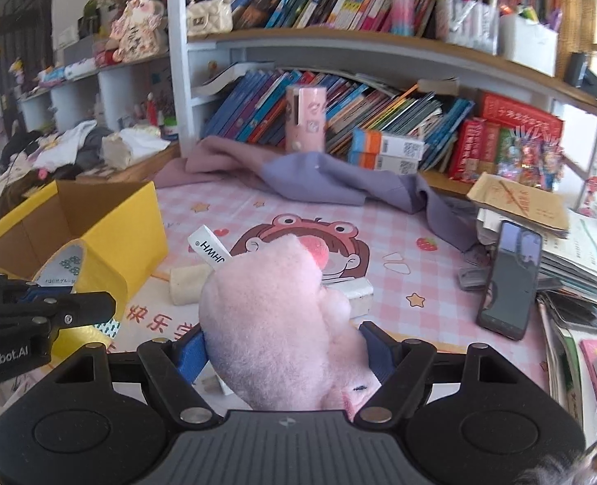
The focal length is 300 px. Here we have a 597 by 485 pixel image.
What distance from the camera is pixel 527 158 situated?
471 millimetres

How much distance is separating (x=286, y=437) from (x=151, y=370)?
0.137ft

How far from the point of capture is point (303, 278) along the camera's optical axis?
0.120 metres

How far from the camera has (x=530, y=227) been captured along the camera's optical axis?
0.364 metres

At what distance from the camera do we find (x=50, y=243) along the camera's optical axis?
410 mm

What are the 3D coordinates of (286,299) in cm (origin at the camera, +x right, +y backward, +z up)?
(-0.4, -11.4, -2.1)

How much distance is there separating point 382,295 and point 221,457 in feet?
1.167

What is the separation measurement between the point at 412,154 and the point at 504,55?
29.0 centimetres

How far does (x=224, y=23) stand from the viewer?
54.1cm

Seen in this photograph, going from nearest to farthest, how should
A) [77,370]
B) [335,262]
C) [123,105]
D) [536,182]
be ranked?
[77,370] < [335,262] < [536,182] < [123,105]

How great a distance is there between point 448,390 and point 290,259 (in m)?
0.226

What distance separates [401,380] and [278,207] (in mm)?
499

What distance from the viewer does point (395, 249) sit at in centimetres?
45.9

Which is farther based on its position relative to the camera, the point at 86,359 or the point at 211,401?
the point at 211,401

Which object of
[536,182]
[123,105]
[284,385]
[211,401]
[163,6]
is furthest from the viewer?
[123,105]

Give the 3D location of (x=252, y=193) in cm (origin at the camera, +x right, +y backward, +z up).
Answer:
(-9.1, -60.1, 9.8)

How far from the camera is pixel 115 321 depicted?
16.5 cm

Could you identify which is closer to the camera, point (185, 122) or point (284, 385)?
point (284, 385)

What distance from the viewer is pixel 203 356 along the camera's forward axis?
11.3cm

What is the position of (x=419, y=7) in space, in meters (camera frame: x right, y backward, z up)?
(0.247, -0.440, 0.470)

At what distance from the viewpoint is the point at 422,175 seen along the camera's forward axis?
612 millimetres

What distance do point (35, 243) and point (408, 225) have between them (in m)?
0.654

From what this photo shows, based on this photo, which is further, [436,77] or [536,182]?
[436,77]
